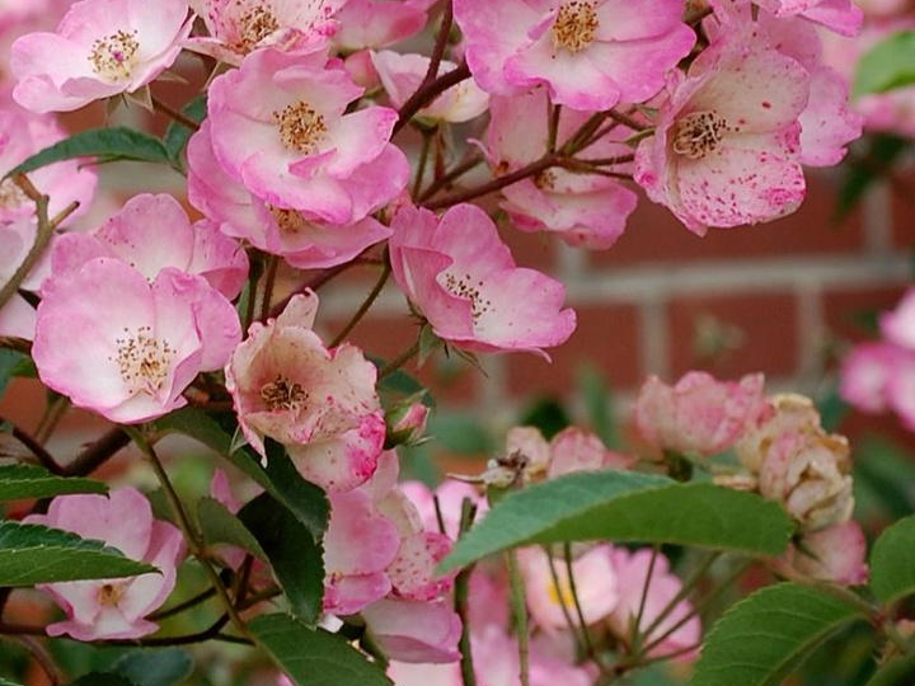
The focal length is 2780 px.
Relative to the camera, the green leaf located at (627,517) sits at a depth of 21.1 in.
